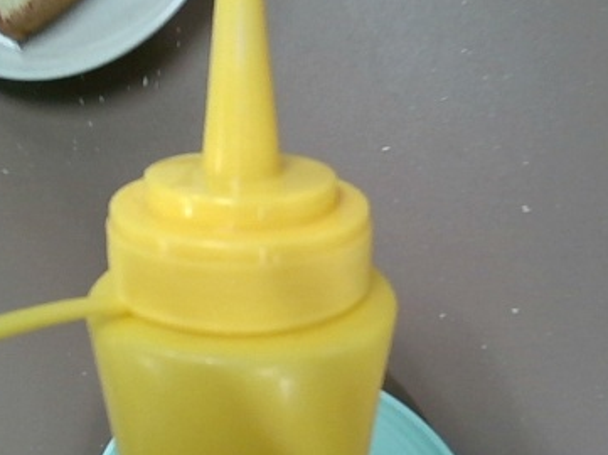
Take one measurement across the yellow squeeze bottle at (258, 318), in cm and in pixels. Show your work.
Real span ~ 4.3 cm
Edges: (91, 318), (393, 318)
Span in pixels = 393 - 91 = 302 px
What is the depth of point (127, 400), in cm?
8.9
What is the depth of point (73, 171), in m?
0.333
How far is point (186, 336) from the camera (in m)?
0.084
